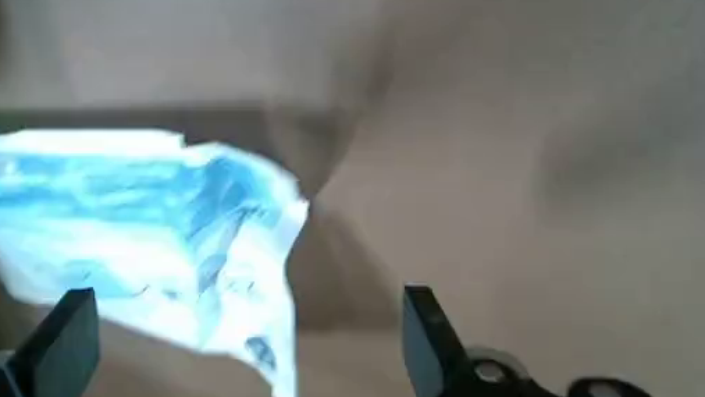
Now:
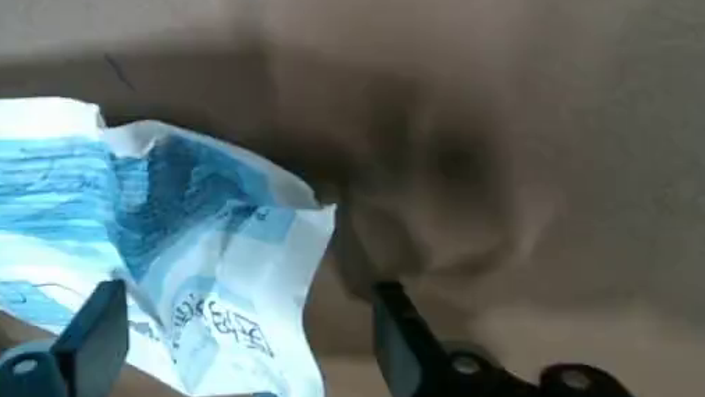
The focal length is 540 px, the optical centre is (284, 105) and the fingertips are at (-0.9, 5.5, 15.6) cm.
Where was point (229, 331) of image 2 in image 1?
[234, 291]
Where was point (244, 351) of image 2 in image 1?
[243, 303]
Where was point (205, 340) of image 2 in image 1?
[216, 303]
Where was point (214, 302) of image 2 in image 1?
[225, 272]
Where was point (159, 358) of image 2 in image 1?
[182, 321]
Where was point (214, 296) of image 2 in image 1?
[226, 267]
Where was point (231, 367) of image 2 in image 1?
[234, 318]
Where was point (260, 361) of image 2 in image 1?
[255, 308]
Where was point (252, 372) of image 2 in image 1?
[245, 318]
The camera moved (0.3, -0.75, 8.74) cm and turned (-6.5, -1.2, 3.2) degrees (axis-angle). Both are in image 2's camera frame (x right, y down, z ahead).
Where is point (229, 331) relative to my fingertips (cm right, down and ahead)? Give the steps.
In image 1: (234, 291)
Lens distortion: small
Without the rotation = (234, 291) rotated by (6.5, 1.2, -3.2) degrees = (255, 227)
Parallax in y = 227 − 331 = -104 px
Pixels from centre = 227 − 105 = 122 px
Depth = (focal length × move down − pixels from centre × move ahead) / parallax = (540 × (-0.75) − 122 × 8.74) / (-104) = (-405 − 1066.28) / (-104) = -1471.28 / (-104) = 14.1 cm
Right of the camera = (x − centre x) × depth / focal length = (229 − 284) × 14.1 / 540 = -1.4 cm
Down from the camera = (y − centre y) × depth / focal length = (331 − 105) × 14.1 / 540 = 5.9 cm
From the fingertips = (right, down, depth) − fingertips = (-1.4, 5.9, 14.1) − (-0.9, 5.5, 15.6) = (-0.5, 0.4, -1.5) cm
Between the fingers? yes
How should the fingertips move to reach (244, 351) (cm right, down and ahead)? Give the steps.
In image 1: (243, 303)
Lens distortion: small
Without the rotation = (243, 303) rotated by (6.5, 1.2, -3.2) degrees = (265, 237)
Parallax in y = 237 − 351 = -114 px
Pixels from centre = 237 − 105 = 132 px
Depth = (focal length × move down − pixels from centre × move ahead) / parallax = (540 × (-0.75) − 132 × 8.74) / (-114) = (-405 − 1153.68) / (-114) = -1558.68 / (-114) = 13.7 cm
Right of the camera = (x − centre x) × depth / focal length = (244 − 284) × 13.7 / 540 = -1.0 cm
Down from the camera = (y − centre y) × depth / focal length = (351 − 105) × 13.7 / 540 = 6.2 cm
From the fingertips = (right, down, depth) − fingertips = (-1.0, 6.2, 13.7) − (-0.9, 5.5, 15.6) = (-0.1, 0.7, -1.9) cm
Between the fingers? yes
